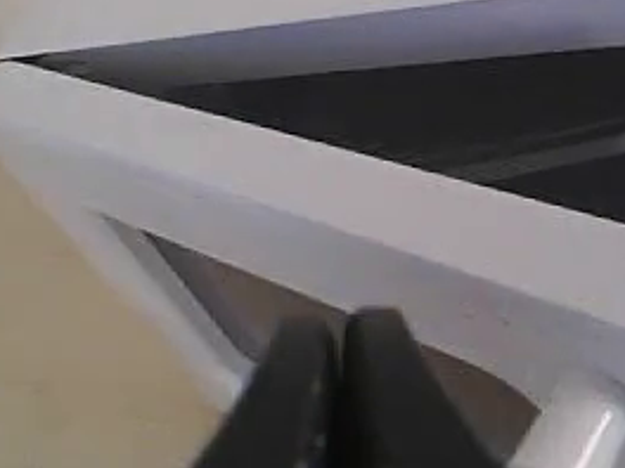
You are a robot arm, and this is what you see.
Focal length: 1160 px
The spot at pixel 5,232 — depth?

89.1 centimeters.

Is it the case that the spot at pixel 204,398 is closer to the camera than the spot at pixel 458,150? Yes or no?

No.

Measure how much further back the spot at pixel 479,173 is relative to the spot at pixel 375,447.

34.1 centimeters.

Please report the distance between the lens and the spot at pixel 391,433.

9.3 centimeters.

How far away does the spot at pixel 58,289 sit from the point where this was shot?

81.6 centimeters.

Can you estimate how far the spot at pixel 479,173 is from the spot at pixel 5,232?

54.4 centimeters.

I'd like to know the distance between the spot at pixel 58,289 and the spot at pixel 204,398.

18.0 centimeters.

